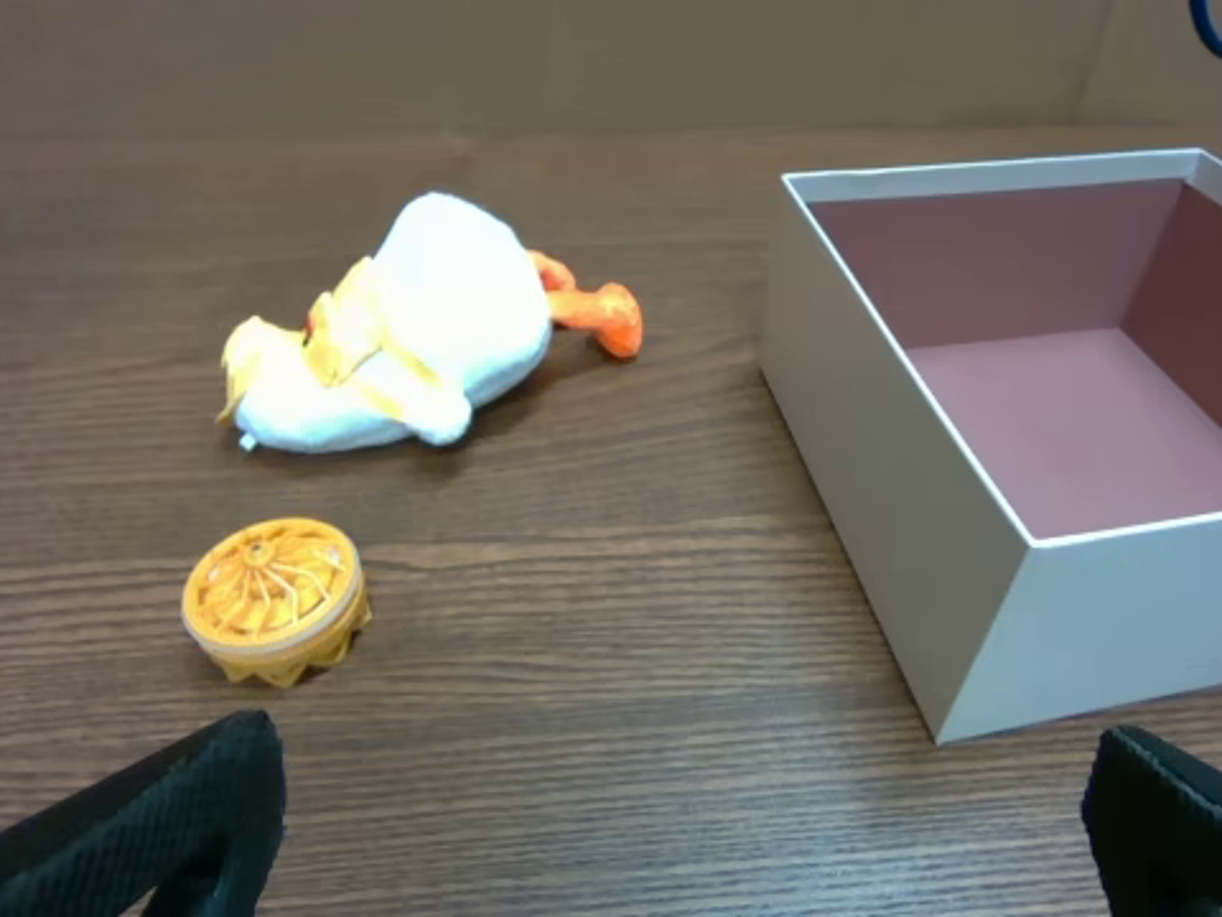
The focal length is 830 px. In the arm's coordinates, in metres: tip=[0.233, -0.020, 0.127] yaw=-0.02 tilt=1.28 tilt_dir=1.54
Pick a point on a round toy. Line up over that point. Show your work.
Round toy: pixel (276, 607)
Spot straight below the gripper: below the image
Error right in the image ≈ -0.117 m
Error up in the image ≈ 0.103 m
Image right, in the arm's axes = (cos(yaw), sin(yaw)) = (cos(-0.02), sin(-0.02)) = (1.000, -0.020)
Image up, in the arm's axes = (-sin(yaw), cos(yaw)) = (0.020, 1.000)
Move = error right × image right + error up × image up = -0.117 × (1.000, -0.020) + 0.103 × (0.020, 1.000) = (-0.115, 0.105) m
New position = tip + move = (0.233, -0.020) + (-0.115, 0.105) = (0.118, 0.085) m
Length of the move = √((-0.115)² + 0.105²) = 0.156 m
Lined up already (within 0.02 m)? 0.156 ≥ 0.02, so no
